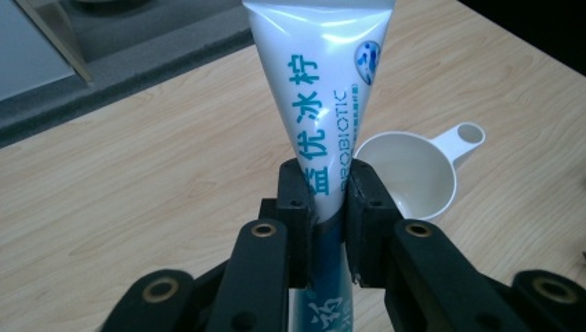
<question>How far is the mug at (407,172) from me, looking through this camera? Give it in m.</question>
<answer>I'd estimate 0.268 m.</answer>
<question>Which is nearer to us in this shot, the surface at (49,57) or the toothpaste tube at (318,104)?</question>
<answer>the toothpaste tube at (318,104)</answer>
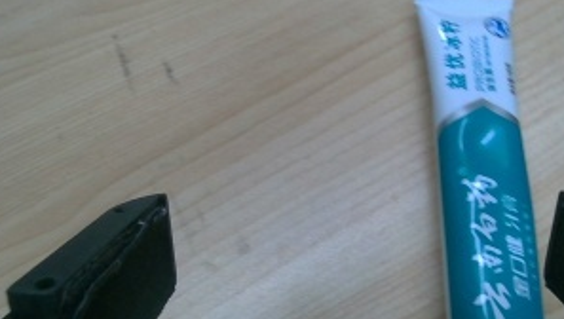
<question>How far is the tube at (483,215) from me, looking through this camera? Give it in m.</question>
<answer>I'd estimate 0.140 m.</answer>
